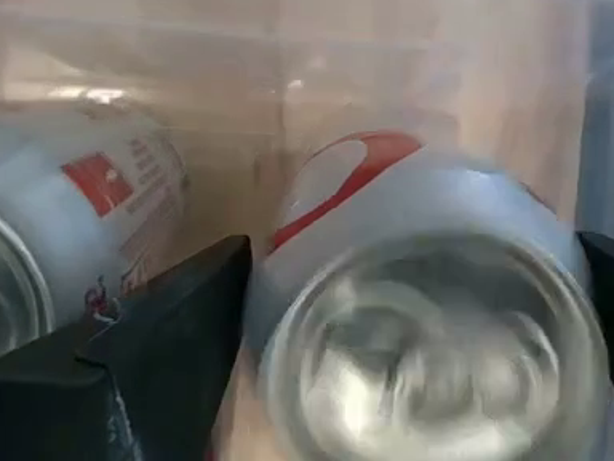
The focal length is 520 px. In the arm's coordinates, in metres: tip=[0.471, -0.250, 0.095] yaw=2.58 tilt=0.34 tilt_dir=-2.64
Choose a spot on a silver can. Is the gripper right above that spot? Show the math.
Silver can: pixel (426, 341)
Spot straight below the gripper: (423, 263)
Gap right in the picture ≈ -0.005 m
Gap up in the picture ≈ -0.007 m
Picture right, in the arm's axes = (cos(yaw), sin(yaw)) = (cos(2.58), sin(2.58)) = (-0.846, 0.533)
Picture up, in the arm's axes = (-sin(yaw), cos(yaw)) = (-0.533, -0.846)
Move = gap right · picture right + gap up · picture up = -0.005 · (-0.846, 0.533) + (-0.007) · (-0.533, -0.846) = (0.008, 0.003) m
New position = tip + move = (0.471, -0.250) + (0.008, 0.003) = (0.479, -0.247) m
Distance to move = √(0.008² + 0.003²) = 0.009 m
Lined up (within 0.02 m)? 0.009 < 0.02, so yes
